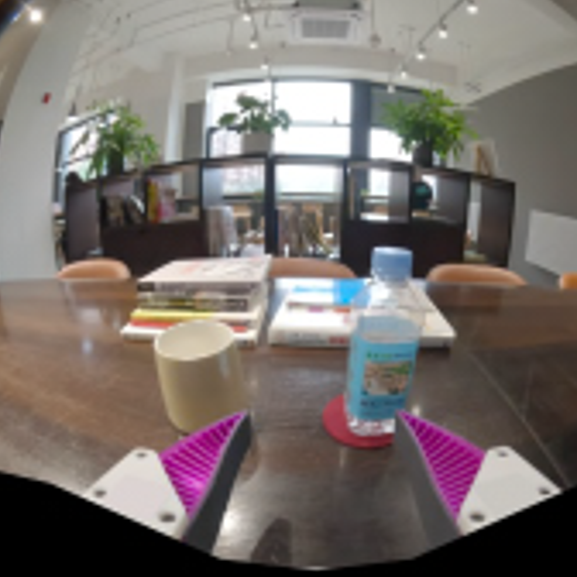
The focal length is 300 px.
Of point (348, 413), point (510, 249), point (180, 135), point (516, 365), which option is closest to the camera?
point (348, 413)

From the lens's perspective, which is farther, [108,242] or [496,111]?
[496,111]

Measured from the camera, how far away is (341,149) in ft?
18.972

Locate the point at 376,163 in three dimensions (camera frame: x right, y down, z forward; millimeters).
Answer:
(476, -708, 1531)

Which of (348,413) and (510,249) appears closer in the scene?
(348,413)

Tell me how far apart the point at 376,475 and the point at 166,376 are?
7.89 inches

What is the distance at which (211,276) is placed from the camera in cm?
52.5

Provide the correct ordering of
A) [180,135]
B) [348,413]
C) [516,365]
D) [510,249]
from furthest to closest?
[180,135] → [510,249] → [516,365] → [348,413]

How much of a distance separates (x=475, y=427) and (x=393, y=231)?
1427 millimetres

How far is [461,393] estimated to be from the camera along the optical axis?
0.995 feet

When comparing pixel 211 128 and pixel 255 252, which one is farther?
pixel 211 128

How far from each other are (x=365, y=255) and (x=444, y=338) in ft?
4.002

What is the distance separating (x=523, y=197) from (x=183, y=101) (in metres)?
6.694

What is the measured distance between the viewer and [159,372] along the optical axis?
0.834 ft

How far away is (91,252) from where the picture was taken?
185.2 centimetres

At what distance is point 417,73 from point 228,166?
5.302m

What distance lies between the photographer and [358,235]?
1.543 m

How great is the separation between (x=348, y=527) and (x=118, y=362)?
0.373m

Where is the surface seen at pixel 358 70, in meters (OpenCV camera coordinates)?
(1.288, -4.433, 4.744)

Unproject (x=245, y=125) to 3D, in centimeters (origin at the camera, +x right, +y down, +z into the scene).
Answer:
(-28.4, -100.5, 164.9)

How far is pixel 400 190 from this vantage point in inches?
63.96

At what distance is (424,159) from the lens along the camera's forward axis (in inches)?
60.12

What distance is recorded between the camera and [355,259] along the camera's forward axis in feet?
5.203
